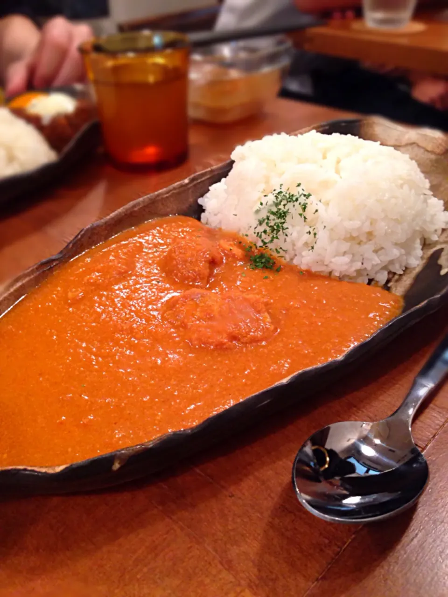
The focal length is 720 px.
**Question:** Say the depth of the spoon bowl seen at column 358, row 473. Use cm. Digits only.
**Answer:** 28.6

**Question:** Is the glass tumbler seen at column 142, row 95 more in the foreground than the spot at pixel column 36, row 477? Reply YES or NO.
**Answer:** NO

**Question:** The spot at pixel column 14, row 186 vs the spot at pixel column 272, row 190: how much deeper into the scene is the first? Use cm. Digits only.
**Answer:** 6.1

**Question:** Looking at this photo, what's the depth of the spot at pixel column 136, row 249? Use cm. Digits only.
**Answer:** 34.9

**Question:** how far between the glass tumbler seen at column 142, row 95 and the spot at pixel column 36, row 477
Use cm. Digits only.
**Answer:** 24.8

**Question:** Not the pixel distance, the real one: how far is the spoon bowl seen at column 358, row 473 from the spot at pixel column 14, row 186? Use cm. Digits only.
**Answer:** 25.9

